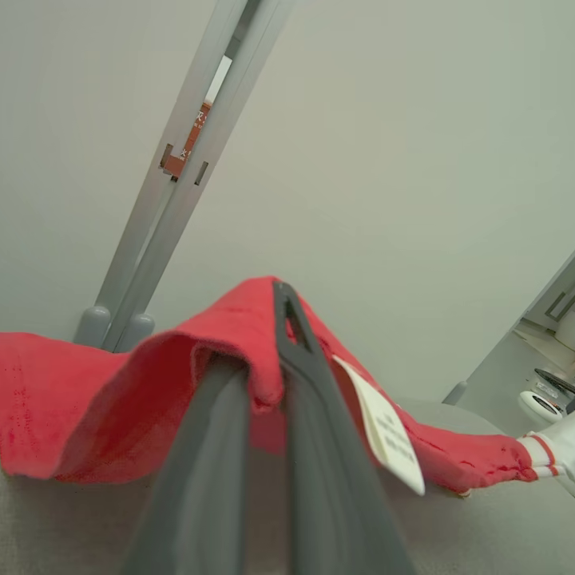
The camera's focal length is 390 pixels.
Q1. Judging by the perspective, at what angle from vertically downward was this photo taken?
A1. around 76°

